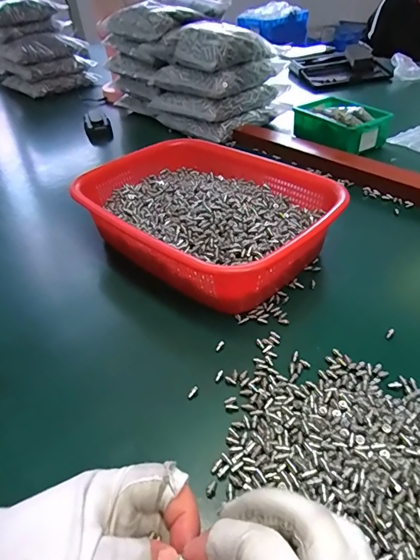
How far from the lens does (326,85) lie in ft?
3.134

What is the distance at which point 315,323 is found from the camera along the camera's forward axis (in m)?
0.364

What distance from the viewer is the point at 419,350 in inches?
13.00

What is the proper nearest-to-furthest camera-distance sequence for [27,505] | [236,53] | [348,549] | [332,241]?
[348,549] → [27,505] → [332,241] → [236,53]

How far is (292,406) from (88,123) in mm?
749

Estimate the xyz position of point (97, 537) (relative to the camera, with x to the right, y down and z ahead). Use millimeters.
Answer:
(-52, 119, 179)

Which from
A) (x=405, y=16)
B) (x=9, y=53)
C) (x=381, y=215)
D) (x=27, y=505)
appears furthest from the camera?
(x=405, y=16)

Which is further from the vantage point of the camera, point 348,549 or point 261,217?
point 261,217

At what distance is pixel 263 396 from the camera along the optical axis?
0.991ft

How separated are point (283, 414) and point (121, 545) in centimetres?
14.9

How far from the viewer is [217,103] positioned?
67.9 cm

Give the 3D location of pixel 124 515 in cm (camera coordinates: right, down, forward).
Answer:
(-4.4, 11.9, 19.6)

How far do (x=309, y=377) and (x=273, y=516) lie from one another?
0.496 feet

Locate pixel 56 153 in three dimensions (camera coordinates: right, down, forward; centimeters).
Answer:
(-52.1, -42.9, 131.8)

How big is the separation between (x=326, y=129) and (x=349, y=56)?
0.519m

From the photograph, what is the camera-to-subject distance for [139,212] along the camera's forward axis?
461 millimetres

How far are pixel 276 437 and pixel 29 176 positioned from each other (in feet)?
4.477

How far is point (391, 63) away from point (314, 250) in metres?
0.842

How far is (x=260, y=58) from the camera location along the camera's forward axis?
0.713m

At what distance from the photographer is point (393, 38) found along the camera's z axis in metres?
1.678

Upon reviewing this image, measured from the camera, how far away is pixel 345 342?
342 mm

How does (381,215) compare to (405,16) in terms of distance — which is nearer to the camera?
(381,215)

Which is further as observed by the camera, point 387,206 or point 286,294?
point 387,206
